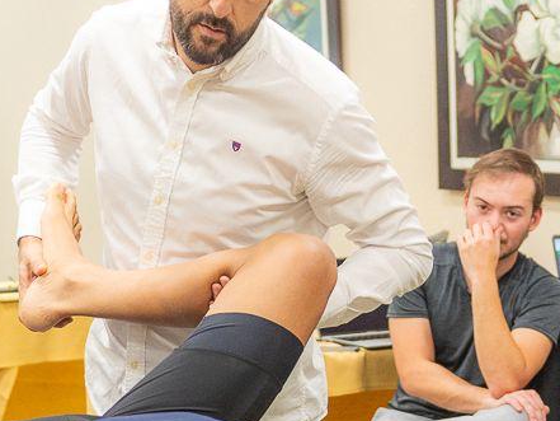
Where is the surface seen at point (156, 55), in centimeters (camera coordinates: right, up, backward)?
(-18, 22, -221)

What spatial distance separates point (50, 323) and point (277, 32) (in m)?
0.53

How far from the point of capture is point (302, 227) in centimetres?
227

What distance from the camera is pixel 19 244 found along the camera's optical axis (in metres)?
2.30

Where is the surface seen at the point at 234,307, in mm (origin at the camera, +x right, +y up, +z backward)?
(-61, -128, -2031)

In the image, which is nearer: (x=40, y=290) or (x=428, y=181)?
(x=40, y=290)

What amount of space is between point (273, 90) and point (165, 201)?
220 mm

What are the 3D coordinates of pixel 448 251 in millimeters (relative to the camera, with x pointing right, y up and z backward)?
(375, -90, -3423)

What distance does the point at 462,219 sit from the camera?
15.3 feet

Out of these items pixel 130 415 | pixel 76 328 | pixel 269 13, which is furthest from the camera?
pixel 269 13

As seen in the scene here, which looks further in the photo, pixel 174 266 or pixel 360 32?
pixel 360 32

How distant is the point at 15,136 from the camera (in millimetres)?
6517

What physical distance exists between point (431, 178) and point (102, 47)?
8.53ft

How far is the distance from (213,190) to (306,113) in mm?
169

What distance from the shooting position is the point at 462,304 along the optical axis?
335 cm

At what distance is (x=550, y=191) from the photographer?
4.37m

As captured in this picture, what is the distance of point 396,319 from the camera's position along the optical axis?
11.0ft

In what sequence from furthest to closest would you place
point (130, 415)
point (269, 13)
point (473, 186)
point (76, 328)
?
point (269, 13)
point (76, 328)
point (473, 186)
point (130, 415)

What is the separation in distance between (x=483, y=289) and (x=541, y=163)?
1.25 metres

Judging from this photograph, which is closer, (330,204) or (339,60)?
(330,204)

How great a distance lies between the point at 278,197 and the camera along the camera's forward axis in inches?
86.5

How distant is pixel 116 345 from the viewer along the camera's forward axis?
227 cm

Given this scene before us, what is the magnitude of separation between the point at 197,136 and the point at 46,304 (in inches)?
12.5
